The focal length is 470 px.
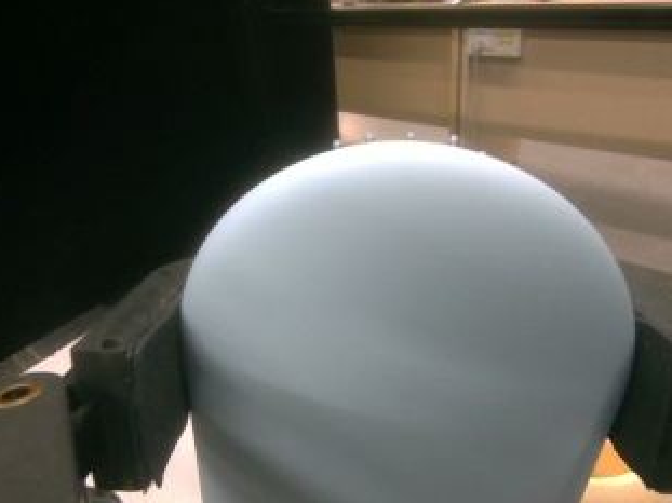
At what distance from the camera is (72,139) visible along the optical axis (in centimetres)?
104.4

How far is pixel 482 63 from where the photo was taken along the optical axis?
1626 mm

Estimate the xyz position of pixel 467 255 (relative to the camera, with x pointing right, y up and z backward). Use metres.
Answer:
(0.019, -0.001, -0.069)

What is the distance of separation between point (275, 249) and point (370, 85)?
200.0 centimetres

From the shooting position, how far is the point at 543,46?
1491 mm

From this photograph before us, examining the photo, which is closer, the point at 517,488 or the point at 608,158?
the point at 517,488

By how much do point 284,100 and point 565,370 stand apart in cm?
143.6

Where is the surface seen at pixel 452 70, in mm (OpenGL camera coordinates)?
(422, 656, -1688)

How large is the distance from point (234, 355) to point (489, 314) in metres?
0.04

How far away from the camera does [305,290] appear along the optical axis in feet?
0.23

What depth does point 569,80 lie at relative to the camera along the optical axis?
59.50 inches

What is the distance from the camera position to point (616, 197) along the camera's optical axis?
5.569ft

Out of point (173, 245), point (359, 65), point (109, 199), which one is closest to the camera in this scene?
point (109, 199)

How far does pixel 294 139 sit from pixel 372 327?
1.46 m

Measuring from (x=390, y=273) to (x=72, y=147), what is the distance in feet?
3.84

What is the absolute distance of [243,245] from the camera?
75 millimetres

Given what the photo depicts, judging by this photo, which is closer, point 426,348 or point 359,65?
point 426,348

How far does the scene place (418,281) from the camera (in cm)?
6.9

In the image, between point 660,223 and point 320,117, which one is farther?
point 660,223

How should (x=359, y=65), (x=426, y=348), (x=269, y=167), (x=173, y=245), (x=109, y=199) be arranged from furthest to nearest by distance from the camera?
(x=359, y=65) > (x=269, y=167) > (x=173, y=245) > (x=109, y=199) > (x=426, y=348)

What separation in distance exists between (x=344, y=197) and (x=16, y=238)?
111.8cm

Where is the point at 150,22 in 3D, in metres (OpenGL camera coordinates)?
(-0.462, 0.571, -1.164)

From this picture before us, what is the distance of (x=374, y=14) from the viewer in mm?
1166
